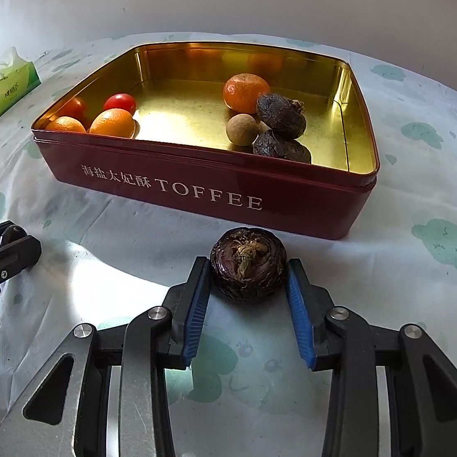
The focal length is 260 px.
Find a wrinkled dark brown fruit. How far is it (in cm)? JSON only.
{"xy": [247, 258], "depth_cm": 10.8}
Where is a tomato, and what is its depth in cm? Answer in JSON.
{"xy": [124, 102], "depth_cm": 19.5}
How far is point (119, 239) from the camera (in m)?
0.137
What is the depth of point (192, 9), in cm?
48.8
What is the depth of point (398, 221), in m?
0.151
